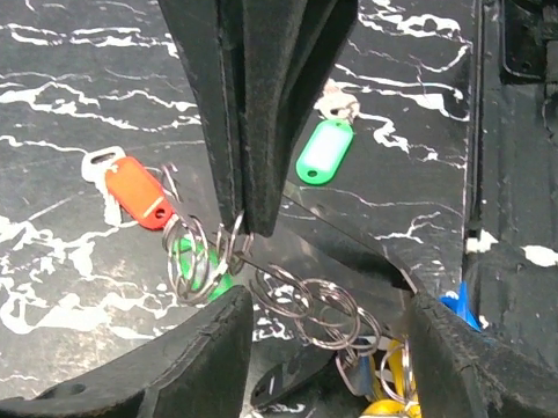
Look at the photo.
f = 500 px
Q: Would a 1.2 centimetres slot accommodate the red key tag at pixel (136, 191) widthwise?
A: no
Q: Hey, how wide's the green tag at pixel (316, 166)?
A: 2.3 centimetres
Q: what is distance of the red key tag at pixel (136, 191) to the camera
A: 26.1 centimetres
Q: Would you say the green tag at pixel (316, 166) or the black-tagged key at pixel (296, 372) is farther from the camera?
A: the green tag
